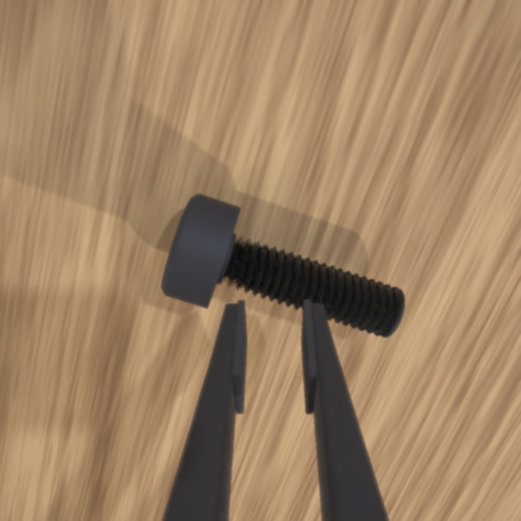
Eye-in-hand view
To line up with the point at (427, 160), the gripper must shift right.
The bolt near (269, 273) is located fourteen millimetres from the end effector's fingertips.
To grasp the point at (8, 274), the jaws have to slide left.
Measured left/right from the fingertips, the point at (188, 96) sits twenty-five millimetres left.
